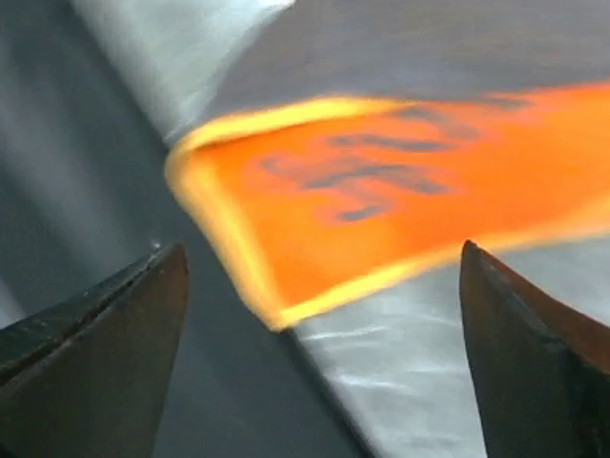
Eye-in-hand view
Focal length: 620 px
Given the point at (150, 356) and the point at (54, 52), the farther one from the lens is the point at (54, 52).
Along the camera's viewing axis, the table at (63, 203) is 29.2 centimeters out.
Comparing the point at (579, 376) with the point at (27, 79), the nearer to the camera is the point at (579, 376).
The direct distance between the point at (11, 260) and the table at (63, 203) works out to 4.6 centimeters.
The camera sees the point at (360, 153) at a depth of 24.4 centimeters.
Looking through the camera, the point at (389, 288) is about 26.2 centimeters away.
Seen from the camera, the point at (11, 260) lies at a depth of 31.2 centimeters.
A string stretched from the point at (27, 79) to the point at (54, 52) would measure 1.9 centimeters.
